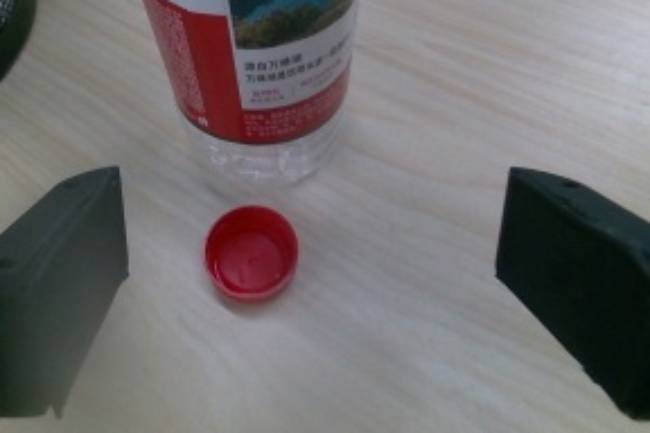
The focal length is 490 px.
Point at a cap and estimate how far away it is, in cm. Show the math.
Pixel: (249, 253)
Opposite edges: (204, 253), (299, 253)
Apparent span = 299 − 204 = 95 px
True span ≈ 3.3 cm
Distance = focal length × true span / apparent span = 490 × 3.3 / 95 = 17.0 cm
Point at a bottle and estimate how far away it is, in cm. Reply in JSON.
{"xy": [253, 16], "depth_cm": 12.3}
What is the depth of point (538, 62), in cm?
22.2
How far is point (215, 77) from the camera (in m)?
0.14
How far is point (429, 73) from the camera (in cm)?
22.1
